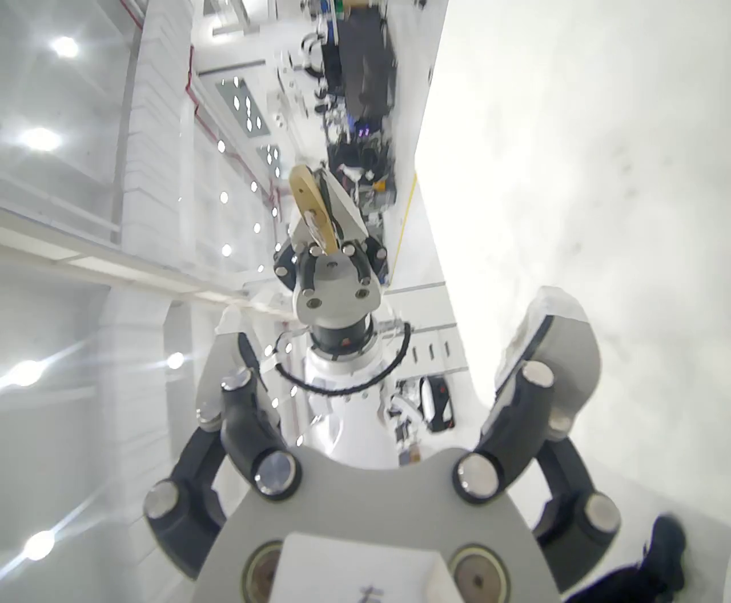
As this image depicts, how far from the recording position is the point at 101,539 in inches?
103.32

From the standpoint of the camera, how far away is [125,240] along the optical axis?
10.659 ft

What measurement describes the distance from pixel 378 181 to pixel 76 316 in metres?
4.872

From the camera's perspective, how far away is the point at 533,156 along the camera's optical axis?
28.8 cm

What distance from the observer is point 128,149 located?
3.584 metres

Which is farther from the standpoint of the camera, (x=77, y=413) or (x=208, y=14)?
(x=208, y=14)

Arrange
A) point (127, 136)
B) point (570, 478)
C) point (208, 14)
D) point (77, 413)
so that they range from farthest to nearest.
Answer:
point (208, 14)
point (127, 136)
point (77, 413)
point (570, 478)

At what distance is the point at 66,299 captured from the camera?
121.59 inches

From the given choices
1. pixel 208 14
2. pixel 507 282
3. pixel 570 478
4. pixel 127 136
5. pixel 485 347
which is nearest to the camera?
pixel 570 478

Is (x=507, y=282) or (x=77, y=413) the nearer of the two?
(x=507, y=282)

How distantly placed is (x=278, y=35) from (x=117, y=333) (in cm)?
617.1

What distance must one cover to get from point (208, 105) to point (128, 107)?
2.095m

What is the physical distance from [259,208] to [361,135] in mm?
3381

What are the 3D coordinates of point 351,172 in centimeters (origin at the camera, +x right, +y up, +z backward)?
(-26.0, 205.9, -504.7)

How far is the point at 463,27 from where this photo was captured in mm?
385

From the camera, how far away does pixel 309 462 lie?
0.231ft

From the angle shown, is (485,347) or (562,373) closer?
(562,373)

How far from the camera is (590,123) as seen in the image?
0.210 meters

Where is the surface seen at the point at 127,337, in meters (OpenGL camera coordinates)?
(-3.009, -0.684, -3.291)

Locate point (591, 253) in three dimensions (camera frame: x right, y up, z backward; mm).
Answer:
(198, 26, -234)

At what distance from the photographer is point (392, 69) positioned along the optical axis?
12.918 feet

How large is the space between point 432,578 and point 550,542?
1.69 inches

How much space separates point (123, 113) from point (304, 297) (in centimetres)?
553.4
